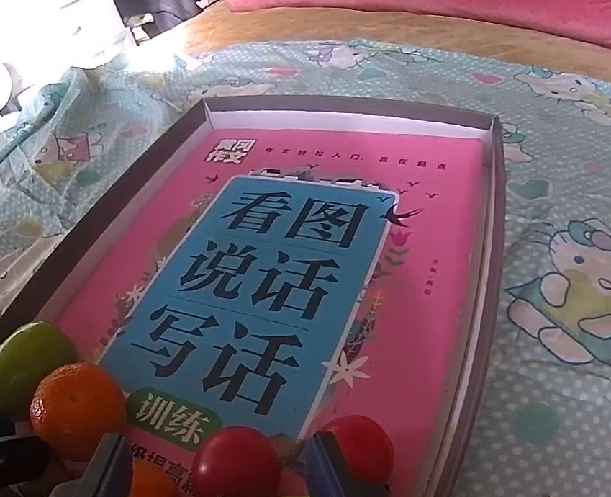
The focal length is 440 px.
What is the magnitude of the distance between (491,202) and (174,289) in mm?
178

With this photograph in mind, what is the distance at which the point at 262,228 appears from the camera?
254 millimetres

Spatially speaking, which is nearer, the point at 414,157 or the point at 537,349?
the point at 537,349

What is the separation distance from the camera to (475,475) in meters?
0.145

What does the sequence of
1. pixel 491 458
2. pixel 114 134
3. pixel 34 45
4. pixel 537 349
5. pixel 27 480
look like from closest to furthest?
1. pixel 27 480
2. pixel 491 458
3. pixel 537 349
4. pixel 114 134
5. pixel 34 45

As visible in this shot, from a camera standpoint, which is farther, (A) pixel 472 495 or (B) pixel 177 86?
(B) pixel 177 86

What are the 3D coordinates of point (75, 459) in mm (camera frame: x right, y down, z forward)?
(-92, 83, 145)

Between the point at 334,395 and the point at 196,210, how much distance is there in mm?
158

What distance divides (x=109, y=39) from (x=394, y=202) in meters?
1.458

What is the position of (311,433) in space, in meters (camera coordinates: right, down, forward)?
(0.004, 0.070, 0.160)

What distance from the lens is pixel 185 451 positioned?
6.26 inches

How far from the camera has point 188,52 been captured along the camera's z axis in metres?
0.572

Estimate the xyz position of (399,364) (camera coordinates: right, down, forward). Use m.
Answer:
(0.040, 0.047, 0.178)

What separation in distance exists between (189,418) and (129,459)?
0.075m

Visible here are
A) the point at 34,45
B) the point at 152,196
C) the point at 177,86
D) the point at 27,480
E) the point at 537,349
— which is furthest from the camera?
the point at 34,45

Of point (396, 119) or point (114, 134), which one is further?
point (114, 134)

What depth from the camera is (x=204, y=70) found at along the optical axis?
19.13 inches

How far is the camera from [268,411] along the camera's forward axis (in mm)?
169

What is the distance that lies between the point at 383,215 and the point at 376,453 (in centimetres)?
14.5

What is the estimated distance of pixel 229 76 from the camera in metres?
0.460

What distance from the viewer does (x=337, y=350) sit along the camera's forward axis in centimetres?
18.7

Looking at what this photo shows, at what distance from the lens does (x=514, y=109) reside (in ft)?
1.129

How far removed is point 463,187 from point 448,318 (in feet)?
0.317
